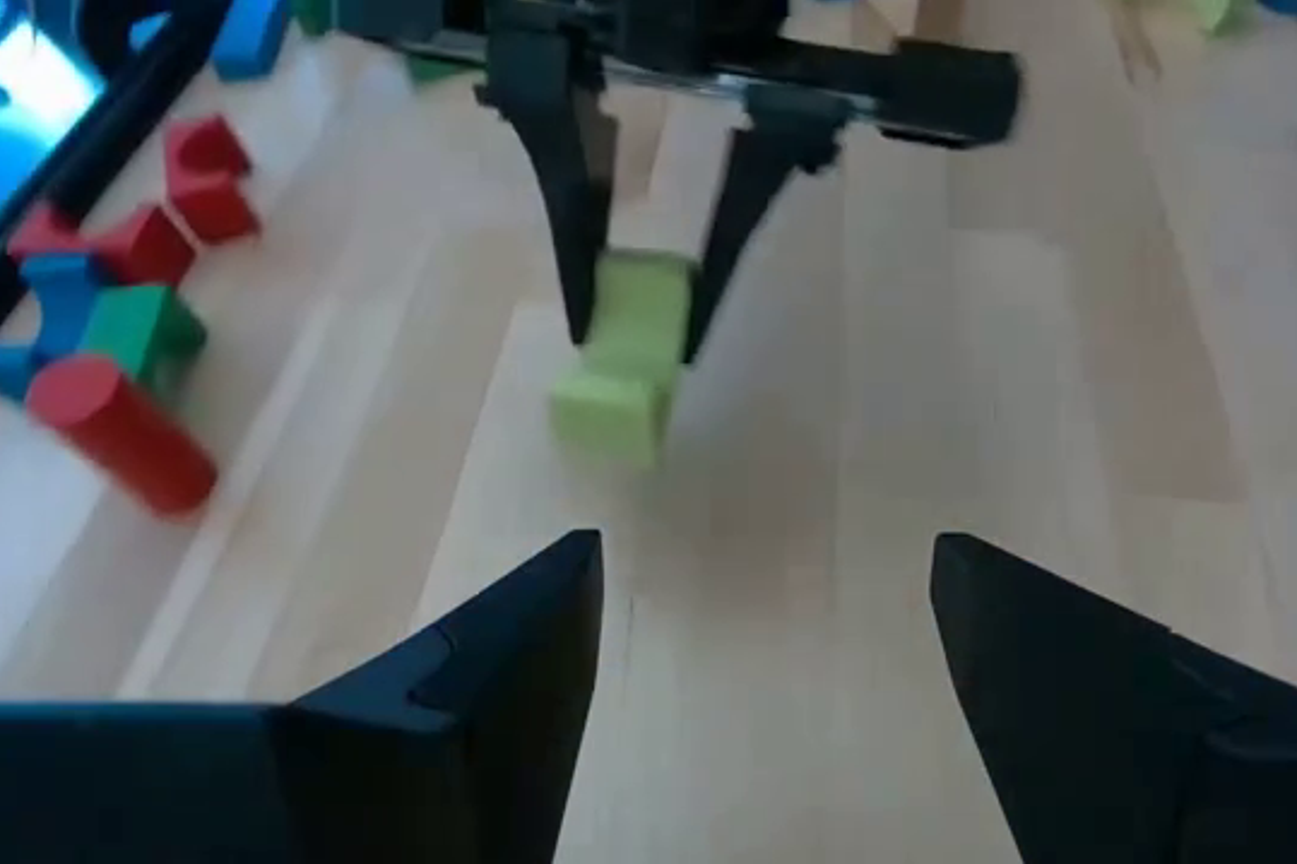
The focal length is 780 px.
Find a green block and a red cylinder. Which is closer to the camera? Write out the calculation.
Green block: pixel (145, 330), depth ≈ 30.1 cm
Red cylinder: pixel (90, 405), depth ≈ 24.8 cm
Depths: 24.8 < 30.1
Answer: red cylinder
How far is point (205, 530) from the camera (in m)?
0.29
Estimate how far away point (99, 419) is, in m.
0.25
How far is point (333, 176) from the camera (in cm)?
39.4
